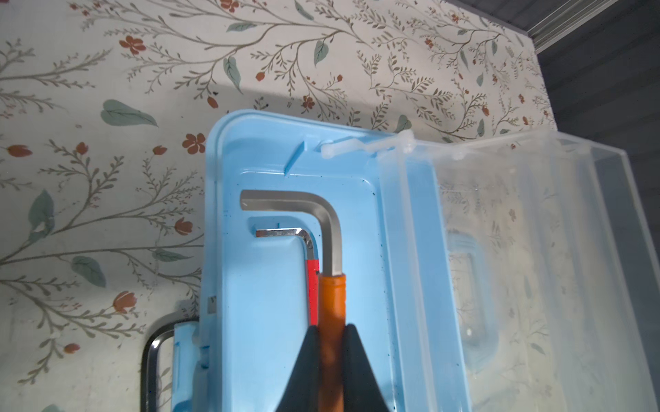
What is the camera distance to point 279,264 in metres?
0.186

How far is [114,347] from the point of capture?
140 millimetres

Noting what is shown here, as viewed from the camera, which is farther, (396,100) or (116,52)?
(396,100)

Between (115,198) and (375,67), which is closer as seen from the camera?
(115,198)

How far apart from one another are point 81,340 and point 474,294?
1.128 feet

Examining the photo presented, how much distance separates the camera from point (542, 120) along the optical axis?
1.383ft

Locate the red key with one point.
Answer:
(313, 285)

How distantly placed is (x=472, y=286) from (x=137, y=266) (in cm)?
32.1

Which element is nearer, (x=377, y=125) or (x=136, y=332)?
(x=136, y=332)

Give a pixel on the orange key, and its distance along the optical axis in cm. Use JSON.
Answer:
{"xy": [333, 296], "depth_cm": 8.9}

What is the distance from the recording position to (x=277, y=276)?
7.21 inches

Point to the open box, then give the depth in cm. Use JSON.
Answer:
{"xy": [214, 214], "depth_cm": 11.2}

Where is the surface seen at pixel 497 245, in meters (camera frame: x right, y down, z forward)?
(0.220, 0.048, 0.305)

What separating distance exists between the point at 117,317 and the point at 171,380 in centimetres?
5.0

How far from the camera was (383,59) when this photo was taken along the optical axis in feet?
0.925

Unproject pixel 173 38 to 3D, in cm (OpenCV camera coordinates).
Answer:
(-12.7, -12.7, 18.7)

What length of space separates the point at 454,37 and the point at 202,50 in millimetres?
359

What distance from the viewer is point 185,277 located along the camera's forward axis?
161mm

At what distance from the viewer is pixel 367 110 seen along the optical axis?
25.7 centimetres

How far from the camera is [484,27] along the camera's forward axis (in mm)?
397
